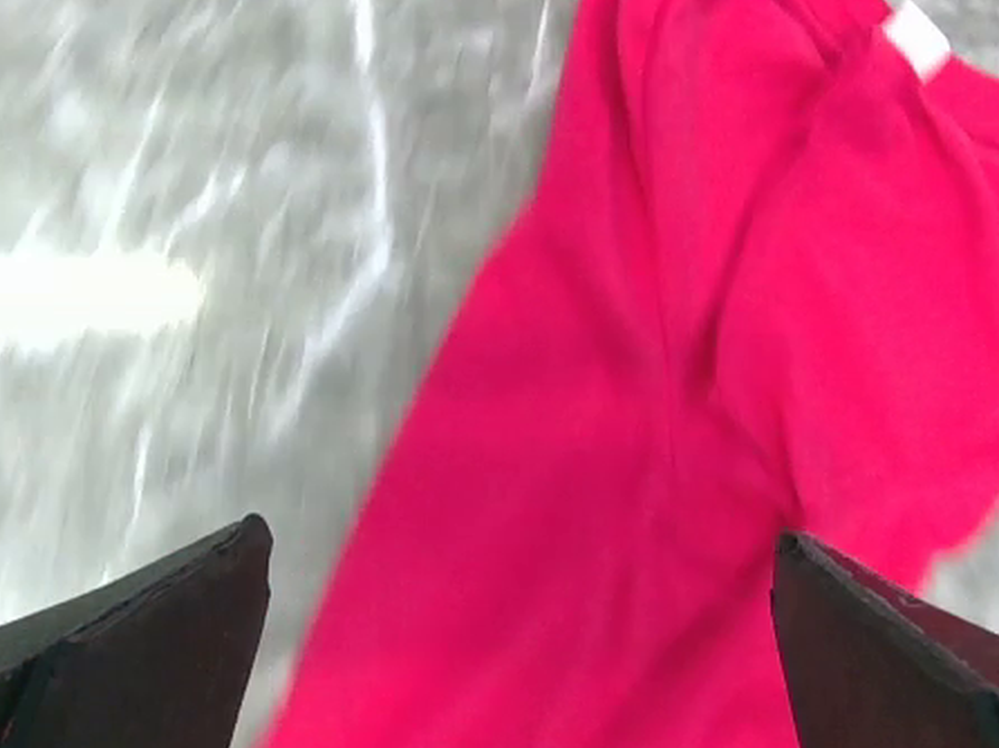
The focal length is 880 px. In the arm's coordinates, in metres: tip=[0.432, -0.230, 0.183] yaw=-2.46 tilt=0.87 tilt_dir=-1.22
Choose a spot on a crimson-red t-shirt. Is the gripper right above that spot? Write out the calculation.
Crimson-red t-shirt: pixel (803, 281)
Where the gripper would land: (367, 461)
Offset right in the picture: about 0.160 m
Offset up in the picture: about 0.069 m
Picture right, in the arm's axes = (cos(yaw), sin(yaw)) = (cos(-2.46), sin(-2.46)) = (-0.777, -0.630)
Picture up, in the arm's axes = (-sin(yaw), cos(yaw)) = (0.630, -0.777)
Move = offset right * picture right + offset up * picture up = 0.160 * (-0.777, -0.630) + 0.069 * (0.630, -0.777) = (-0.081, -0.154) m
Target = tip + move = (0.432, -0.230) + (-0.081, -0.154) = (0.351, -0.384) m
Length of the move = sqrt((-0.081)^2 + (-0.154)^2) = 0.174 m
Lined up (within 0.02 m)? 0.174 >= 0.02, so no
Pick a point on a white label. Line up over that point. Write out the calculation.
White label: pixel (910, 32)
Where the gripper would land: (367, 461)
Offset right in the picture: about 0.195 m
Offset up in the picture: about 0.161 m
Picture right, in the arm's axes = (cos(yaw), sin(yaw)) = (cos(-2.46), sin(-2.46)) = (-0.777, -0.630)
Picture up, in the arm's axes = (-sin(yaw), cos(yaw)) = (0.630, -0.777)
Move = offset right * picture right + offset up * picture up = 0.195 * (-0.777, -0.630) + 0.161 * (0.630, -0.777) = (-0.050, -0.248) m
Target = tip + move = (0.432, -0.230) + (-0.050, -0.248) = (0.382, -0.478) m
Length of the move = sqrt((-0.050)^2 + (-0.248)^2) = 0.253 m
Lined up before the move (within 0.02 m)? 0.253 >= 0.02, so no
